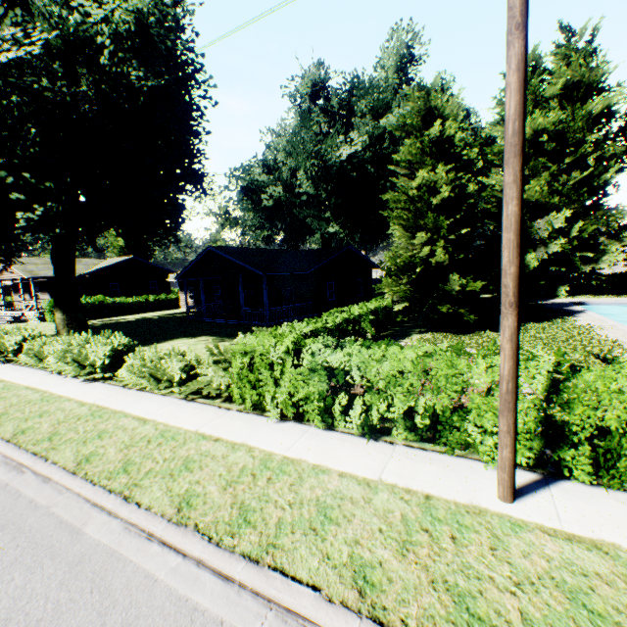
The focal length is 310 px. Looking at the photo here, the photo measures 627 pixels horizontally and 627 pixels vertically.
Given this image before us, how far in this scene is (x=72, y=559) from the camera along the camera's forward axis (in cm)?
380

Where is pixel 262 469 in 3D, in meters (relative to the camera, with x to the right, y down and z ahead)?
(-0.85, 2.59, 5.20)

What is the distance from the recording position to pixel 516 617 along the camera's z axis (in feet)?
9.28

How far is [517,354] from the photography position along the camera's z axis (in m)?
3.96

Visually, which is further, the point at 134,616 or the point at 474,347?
the point at 474,347

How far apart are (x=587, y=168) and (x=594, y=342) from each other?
2694 centimetres

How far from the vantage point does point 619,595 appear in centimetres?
297

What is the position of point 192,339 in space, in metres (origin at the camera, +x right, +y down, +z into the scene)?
(-6.90, 1.48, 17.89)

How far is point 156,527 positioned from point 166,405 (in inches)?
177

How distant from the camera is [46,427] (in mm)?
7199

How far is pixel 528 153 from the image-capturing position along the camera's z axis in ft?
101

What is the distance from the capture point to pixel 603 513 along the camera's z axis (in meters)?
3.95

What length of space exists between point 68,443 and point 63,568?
3.46m

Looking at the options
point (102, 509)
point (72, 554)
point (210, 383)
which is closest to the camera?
point (72, 554)

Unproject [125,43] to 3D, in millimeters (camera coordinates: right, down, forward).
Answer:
(-8065, -11602, 13477)

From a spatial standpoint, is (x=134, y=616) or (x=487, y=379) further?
(x=487, y=379)

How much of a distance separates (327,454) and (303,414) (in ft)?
6.30

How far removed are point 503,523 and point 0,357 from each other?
19614mm

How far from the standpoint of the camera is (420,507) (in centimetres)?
419

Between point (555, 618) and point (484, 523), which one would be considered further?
point (484, 523)

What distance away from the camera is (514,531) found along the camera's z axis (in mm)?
3746

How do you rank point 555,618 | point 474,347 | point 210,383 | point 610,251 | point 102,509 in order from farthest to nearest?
point 610,251, point 474,347, point 210,383, point 102,509, point 555,618

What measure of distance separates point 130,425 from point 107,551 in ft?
11.7
